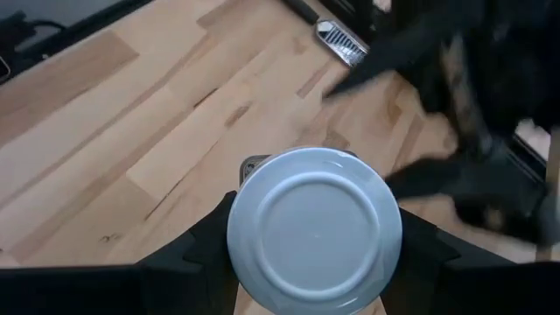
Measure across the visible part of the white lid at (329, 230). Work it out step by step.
Real size ≈ 4.5 cm
Edges: (227, 230), (401, 230)
Size in pixels = 401 - 227 = 174 px
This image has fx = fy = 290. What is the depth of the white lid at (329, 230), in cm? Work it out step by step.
Depth = focal length × real size / size in pixels = 290 × 4.5 / 174 = 7.5 cm
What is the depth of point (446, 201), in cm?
42.4
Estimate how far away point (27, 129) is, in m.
0.261
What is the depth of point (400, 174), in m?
0.168
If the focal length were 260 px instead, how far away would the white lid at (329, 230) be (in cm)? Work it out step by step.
Depth = focal length × real size / size in pixels = 260 × 4.5 / 174 = 6.7 cm
